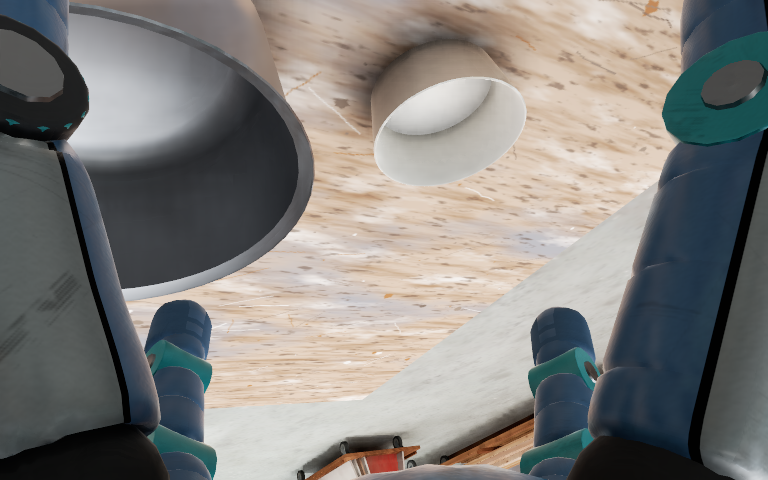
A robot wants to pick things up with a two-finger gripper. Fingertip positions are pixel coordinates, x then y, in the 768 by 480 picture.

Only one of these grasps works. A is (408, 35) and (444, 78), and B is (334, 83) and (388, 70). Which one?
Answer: A

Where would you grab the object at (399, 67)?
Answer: [[475, 100], [535, 91]]

